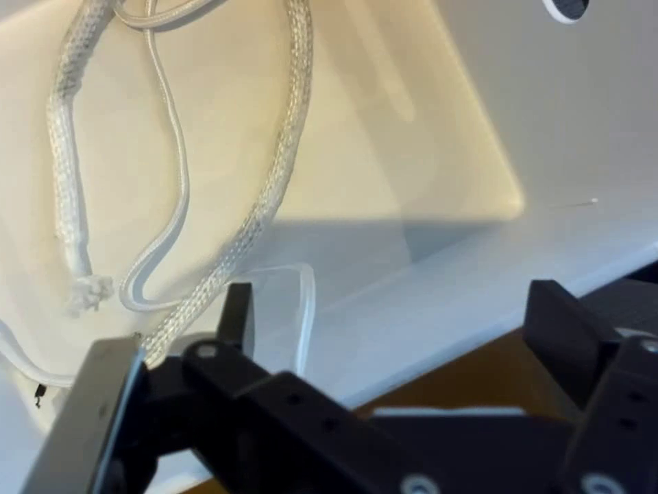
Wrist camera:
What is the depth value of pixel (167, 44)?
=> 12.8 inches
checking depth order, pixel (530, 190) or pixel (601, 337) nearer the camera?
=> pixel (601, 337)
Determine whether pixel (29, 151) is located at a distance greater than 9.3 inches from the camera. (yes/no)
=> yes
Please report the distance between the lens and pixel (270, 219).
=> 13.2 inches
